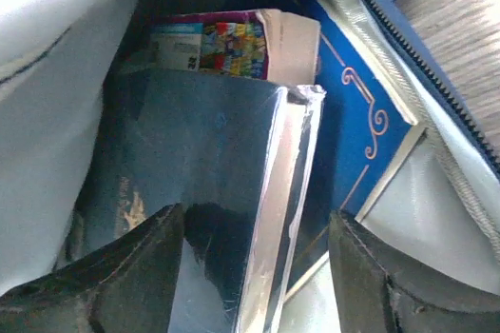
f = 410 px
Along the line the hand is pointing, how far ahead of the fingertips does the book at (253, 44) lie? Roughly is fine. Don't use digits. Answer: four centimetres
